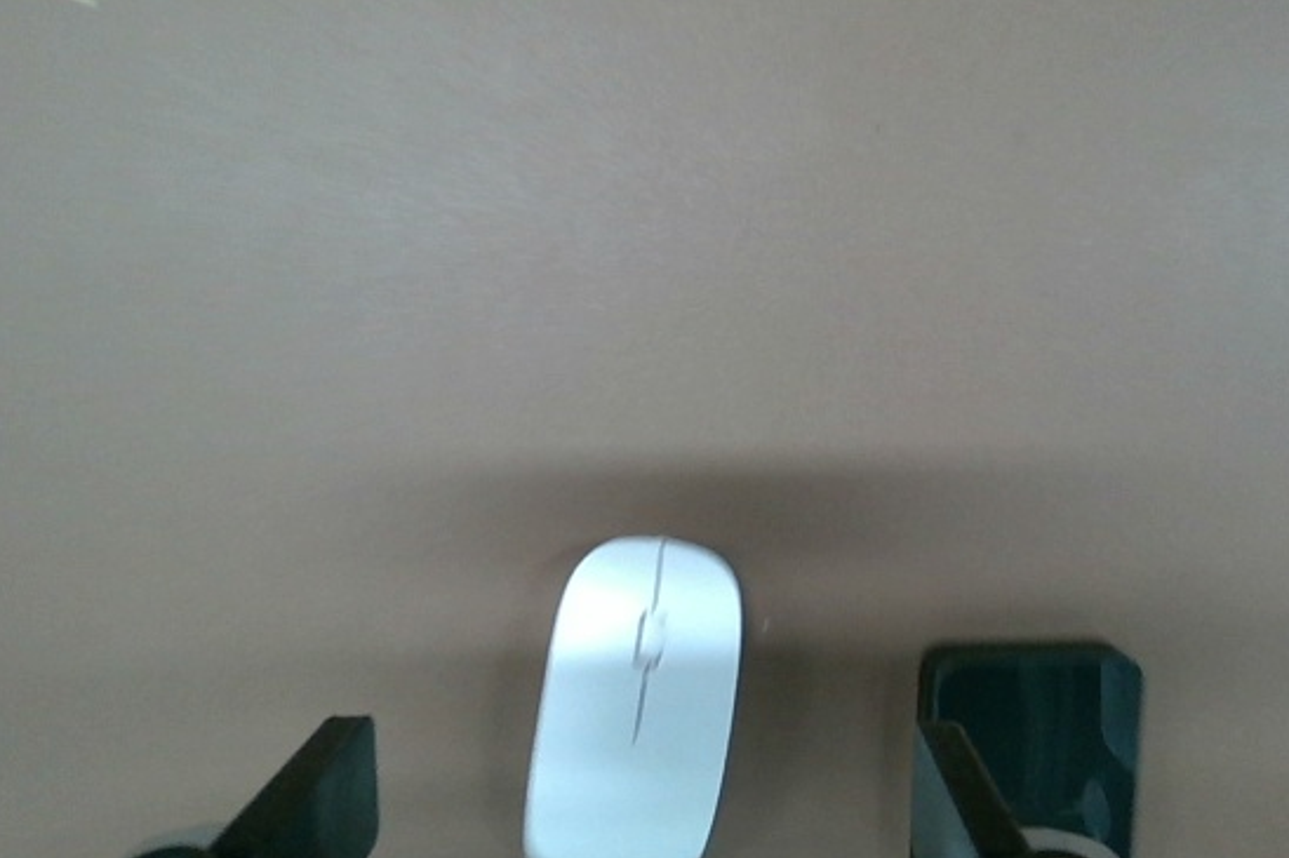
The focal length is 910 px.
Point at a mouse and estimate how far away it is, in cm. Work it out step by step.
Location: (645, 640)
Endpoints: (542, 701), (730, 732)
Size in the image = √((730 - 542)² + (732 - 701)²) = 191 px
True size ≈ 5.9 cm
Distance = focal length · true size / size in the image = 910 · 5.9 / 191 = 28.1 cm
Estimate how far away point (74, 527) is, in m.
0.277
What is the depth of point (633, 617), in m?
0.281
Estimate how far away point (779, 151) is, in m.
0.292
